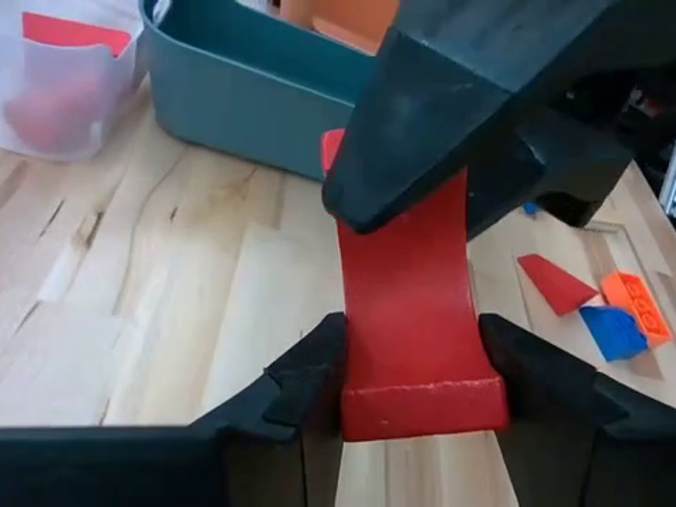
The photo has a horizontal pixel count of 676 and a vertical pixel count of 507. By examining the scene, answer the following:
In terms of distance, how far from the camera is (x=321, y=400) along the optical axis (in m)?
0.071

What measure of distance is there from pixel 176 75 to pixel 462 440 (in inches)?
10.82

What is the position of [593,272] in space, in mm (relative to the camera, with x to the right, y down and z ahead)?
(243, 18, 415)

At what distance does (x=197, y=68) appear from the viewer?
273 millimetres

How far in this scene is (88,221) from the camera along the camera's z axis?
0.872 ft

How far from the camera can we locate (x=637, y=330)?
0.350m

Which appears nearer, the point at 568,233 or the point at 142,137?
the point at 142,137

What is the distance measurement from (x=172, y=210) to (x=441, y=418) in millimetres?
244

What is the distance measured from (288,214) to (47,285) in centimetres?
14.6

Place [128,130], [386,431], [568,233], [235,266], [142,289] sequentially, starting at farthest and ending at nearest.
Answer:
[568,233] > [128,130] > [235,266] > [142,289] > [386,431]

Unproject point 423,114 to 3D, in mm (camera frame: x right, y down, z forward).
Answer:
(16, -26, 83)

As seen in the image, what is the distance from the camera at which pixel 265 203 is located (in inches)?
12.64

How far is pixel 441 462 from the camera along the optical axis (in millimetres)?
249

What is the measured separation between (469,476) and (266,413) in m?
0.230

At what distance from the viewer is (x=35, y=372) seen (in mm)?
211

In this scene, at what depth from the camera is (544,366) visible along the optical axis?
74 mm

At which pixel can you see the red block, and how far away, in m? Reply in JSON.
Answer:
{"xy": [424, 395], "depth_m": 0.089}

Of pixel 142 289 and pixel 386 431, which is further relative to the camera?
pixel 142 289
